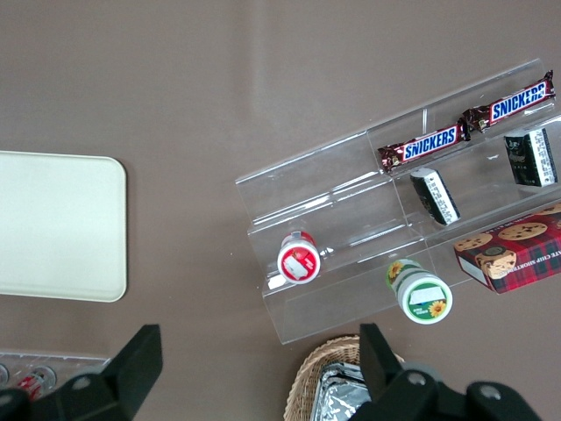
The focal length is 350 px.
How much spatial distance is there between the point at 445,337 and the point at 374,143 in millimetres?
354

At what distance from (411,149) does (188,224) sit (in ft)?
1.23

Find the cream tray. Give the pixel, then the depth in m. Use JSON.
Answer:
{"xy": [58, 224], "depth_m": 0.613}

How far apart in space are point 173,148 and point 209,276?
226mm

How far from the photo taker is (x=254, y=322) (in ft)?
2.01

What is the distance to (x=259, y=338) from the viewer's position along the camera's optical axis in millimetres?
618

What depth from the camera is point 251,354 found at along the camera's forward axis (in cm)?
62.2

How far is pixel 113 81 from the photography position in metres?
0.57

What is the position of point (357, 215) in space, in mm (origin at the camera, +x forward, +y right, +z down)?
(580, 119, 12)

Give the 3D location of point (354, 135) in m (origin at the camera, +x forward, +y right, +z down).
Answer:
(0.558, 0.110, -0.116)

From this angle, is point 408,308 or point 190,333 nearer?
point 408,308

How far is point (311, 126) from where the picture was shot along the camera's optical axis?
56.2 centimetres

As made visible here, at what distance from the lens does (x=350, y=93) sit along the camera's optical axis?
0.55m

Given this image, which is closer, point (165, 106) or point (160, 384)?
point (165, 106)

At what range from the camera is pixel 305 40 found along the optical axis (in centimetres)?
54.5

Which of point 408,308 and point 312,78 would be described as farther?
point 312,78

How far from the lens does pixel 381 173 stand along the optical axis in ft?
1.82

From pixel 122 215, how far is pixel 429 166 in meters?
0.51
